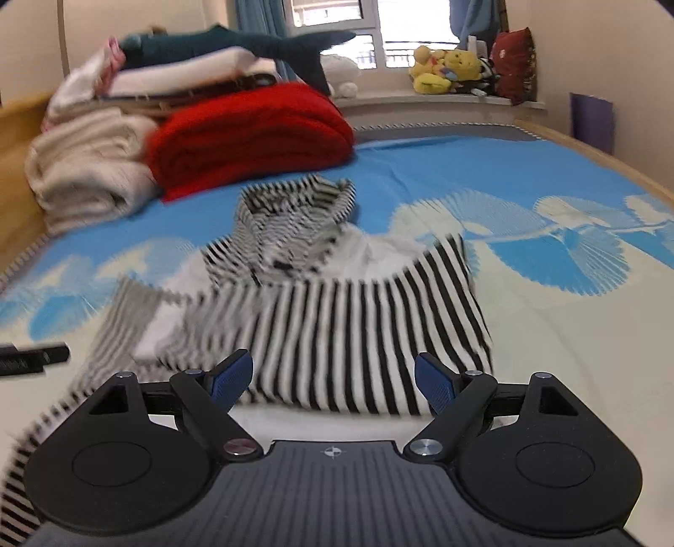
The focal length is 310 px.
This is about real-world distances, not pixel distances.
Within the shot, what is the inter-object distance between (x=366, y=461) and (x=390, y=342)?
0.226 metres

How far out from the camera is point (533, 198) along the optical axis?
20.59 inches

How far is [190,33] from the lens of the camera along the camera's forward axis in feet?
2.461

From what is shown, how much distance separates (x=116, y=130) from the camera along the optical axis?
27.88 inches

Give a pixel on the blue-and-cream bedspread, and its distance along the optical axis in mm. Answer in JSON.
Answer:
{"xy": [548, 295], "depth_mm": 309}

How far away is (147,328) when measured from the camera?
1.042ft

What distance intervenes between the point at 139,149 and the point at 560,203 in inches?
43.06

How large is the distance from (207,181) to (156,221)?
19.4 centimetres

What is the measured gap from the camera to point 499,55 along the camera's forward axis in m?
1.043

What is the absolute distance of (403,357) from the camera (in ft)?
0.851

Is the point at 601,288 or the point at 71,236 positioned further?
the point at 71,236

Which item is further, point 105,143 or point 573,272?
point 105,143

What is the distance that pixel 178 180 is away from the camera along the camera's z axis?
800 mm

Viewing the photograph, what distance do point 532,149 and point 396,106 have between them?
23.03 inches

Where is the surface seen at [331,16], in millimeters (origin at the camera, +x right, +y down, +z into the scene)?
(-38, -1751, 1528)

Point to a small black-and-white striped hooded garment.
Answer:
(337, 320)

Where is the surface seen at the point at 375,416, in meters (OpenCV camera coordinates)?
(0.030, 0.105, 0.227)

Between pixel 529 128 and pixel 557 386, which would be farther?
pixel 529 128

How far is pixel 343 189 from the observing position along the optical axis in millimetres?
556

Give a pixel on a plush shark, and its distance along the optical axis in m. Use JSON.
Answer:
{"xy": [217, 39], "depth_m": 0.747}
